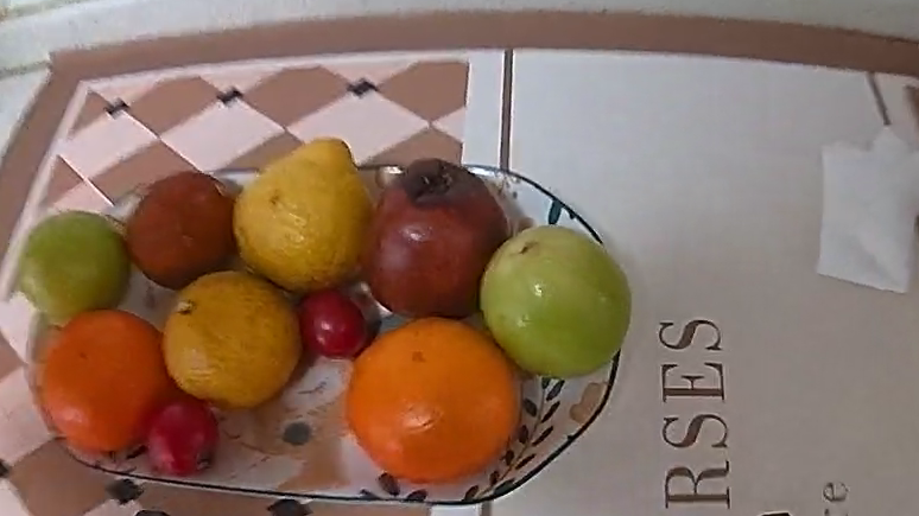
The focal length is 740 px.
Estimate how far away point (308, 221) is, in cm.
29.1
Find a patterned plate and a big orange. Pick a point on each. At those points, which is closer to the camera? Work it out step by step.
Patterned plate: at (290, 446), depth ≈ 30.1 cm
Big orange: at (436, 393), depth ≈ 25.8 cm
Compare the depths: 25.8 < 30.1
Closer: big orange
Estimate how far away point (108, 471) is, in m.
0.285
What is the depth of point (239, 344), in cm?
27.8
